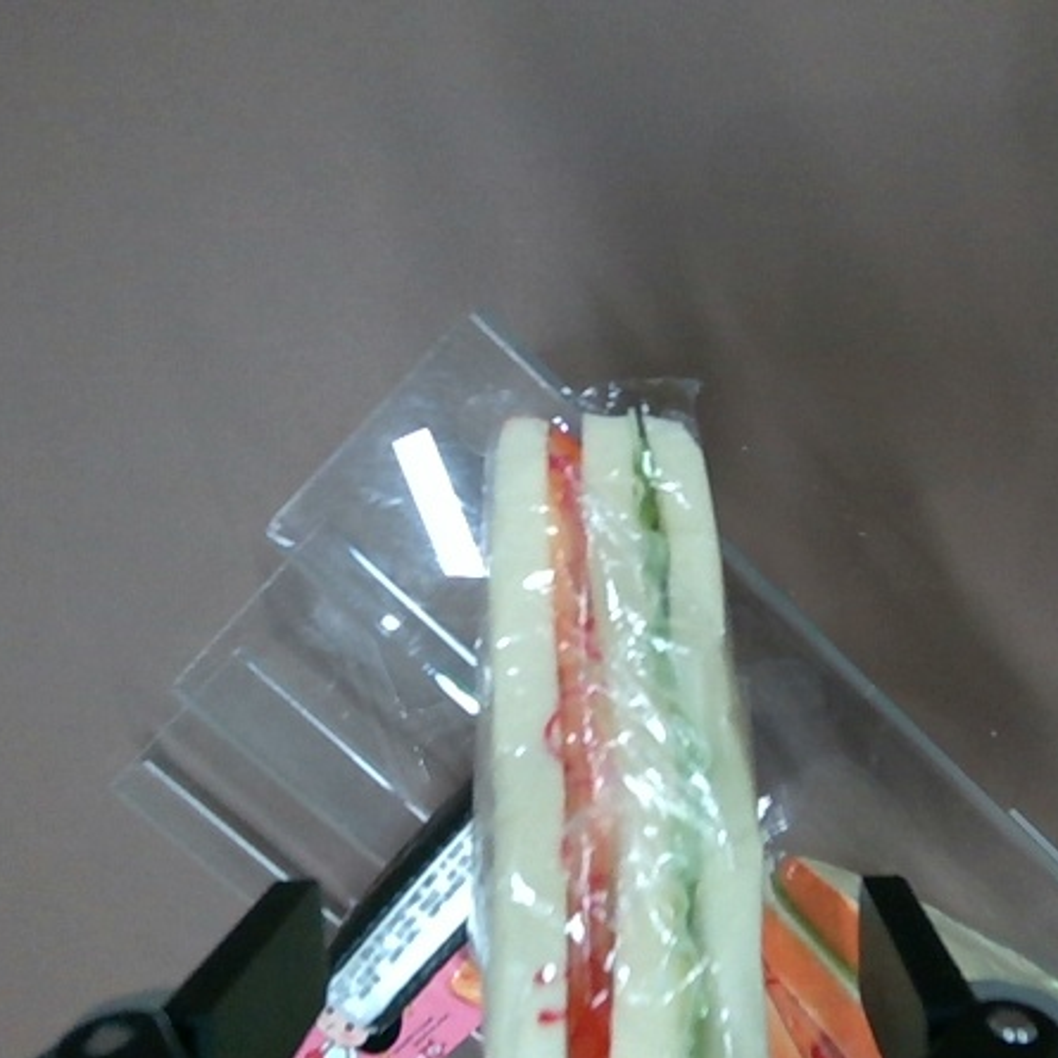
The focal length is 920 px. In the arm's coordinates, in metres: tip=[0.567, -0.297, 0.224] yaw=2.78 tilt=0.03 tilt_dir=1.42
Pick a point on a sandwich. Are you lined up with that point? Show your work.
Sandwich: pixel (612, 811)
Going straight down, the gripper lands at: (601, 869)
Offset right in the picture ≈ 0.001 m
Offset up in the picture ≈ 0.008 m
Picture right, in the arm's axes = (cos(yaw), sin(yaw)) = (cos(2.78), sin(2.78)) = (-0.935, 0.354)
Picture up, in the arm's axes = (-sin(yaw), cos(yaw)) = (-0.354, -0.935)
Move = offset right × picture right + offset up × picture up = 0.001 × (-0.935, 0.354) + 0.008 × (-0.354, -0.935) = (-0.004, -0.007) m
New position = tip + move = (0.567, -0.297) + (-0.004, -0.007) = (0.563, -0.304) m
Length of the move = √((-0.004)² + (-0.007)²) = 0.008 m
Lined up (within 0.02 m)? 0.008 < 0.02, so yes
